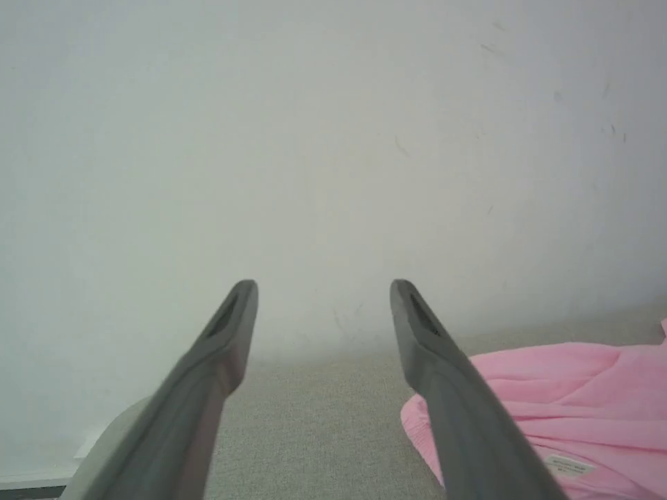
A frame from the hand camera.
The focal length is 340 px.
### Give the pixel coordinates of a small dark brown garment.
I can't see the small dark brown garment here.

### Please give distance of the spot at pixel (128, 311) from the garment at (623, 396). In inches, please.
23.4 inches

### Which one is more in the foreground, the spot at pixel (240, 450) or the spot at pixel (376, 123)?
the spot at pixel (240, 450)

